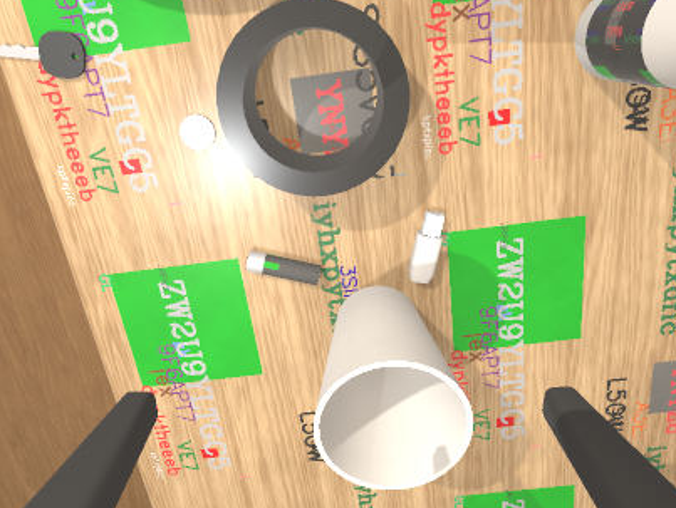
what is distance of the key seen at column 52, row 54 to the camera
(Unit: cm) 31.1
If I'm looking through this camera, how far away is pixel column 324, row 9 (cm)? 26.2
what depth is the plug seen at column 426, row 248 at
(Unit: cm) 34.8
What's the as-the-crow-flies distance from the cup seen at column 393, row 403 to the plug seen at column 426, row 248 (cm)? 10.5
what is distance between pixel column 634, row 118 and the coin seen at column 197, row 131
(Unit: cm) 27.8
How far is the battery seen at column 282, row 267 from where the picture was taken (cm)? 35.4
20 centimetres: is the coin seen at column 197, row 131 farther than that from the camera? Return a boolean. true
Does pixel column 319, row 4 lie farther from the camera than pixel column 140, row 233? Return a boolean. false
